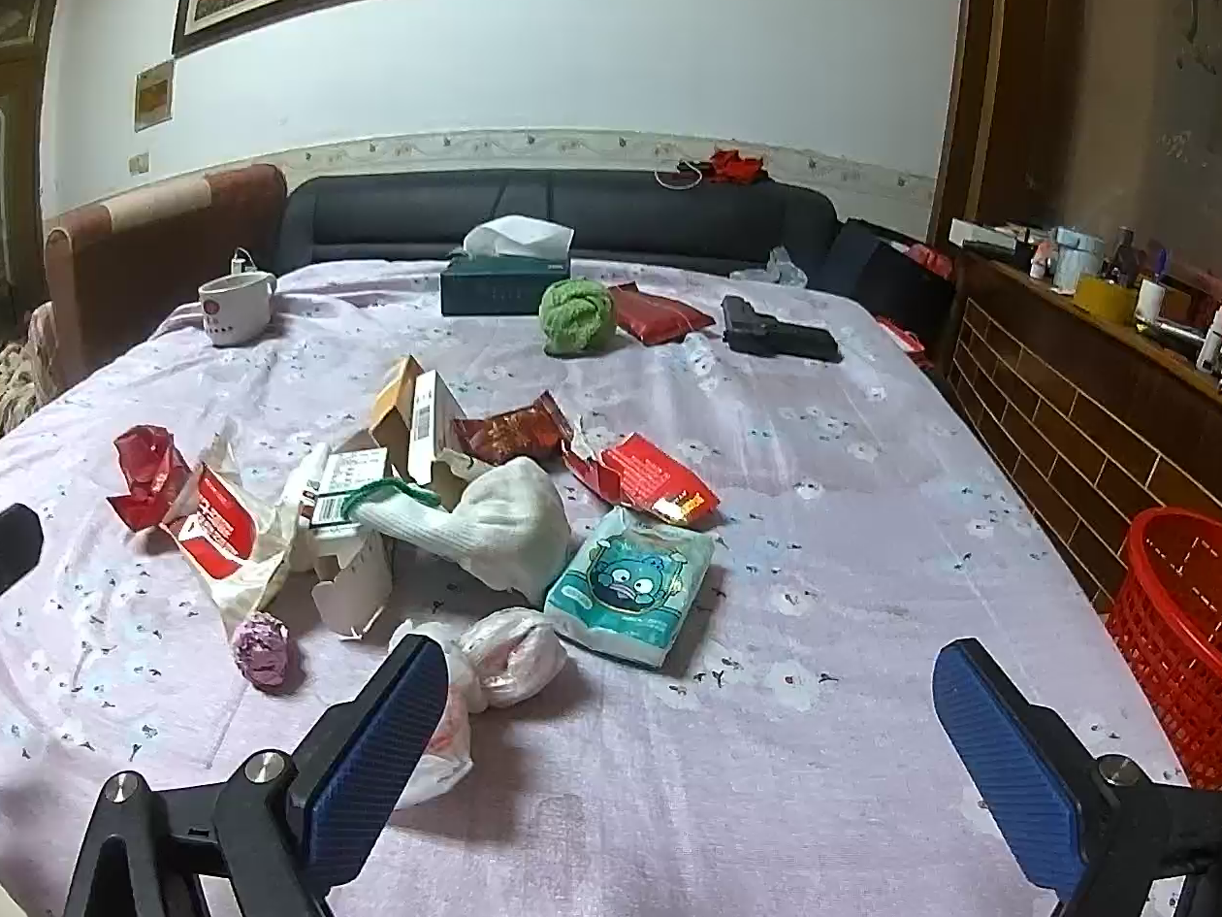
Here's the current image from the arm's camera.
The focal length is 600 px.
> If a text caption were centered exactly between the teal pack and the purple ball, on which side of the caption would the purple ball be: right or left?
left
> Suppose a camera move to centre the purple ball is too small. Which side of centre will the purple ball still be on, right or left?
left
